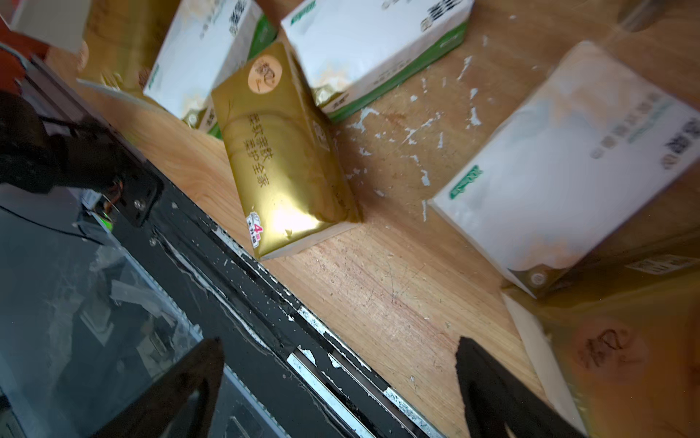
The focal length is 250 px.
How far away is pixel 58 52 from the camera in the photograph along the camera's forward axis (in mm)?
424

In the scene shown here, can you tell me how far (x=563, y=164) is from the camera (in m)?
0.15

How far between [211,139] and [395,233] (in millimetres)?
254

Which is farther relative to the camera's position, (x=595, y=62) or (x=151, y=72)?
(x=151, y=72)

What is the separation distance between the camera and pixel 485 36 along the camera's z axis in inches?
8.62

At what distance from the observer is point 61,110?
0.42 metres

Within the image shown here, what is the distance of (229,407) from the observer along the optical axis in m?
0.29

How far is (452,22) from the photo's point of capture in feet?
0.62

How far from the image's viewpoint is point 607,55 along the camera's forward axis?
0.15m

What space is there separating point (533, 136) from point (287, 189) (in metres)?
0.17

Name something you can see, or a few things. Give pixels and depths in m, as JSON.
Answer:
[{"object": "white box", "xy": [568, 181], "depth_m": 0.151}, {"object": "gold box", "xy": [624, 341], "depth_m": 0.129}]

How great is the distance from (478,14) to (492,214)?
179 millimetres

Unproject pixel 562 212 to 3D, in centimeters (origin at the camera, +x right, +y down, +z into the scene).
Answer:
(13.7, -0.1, 15.2)

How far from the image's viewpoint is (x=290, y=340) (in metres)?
0.27

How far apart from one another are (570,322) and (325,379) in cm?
21.6

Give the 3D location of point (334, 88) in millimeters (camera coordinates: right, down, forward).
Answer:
(-7, -100, 210)

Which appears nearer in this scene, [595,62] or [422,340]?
[595,62]

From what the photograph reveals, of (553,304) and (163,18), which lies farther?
(163,18)
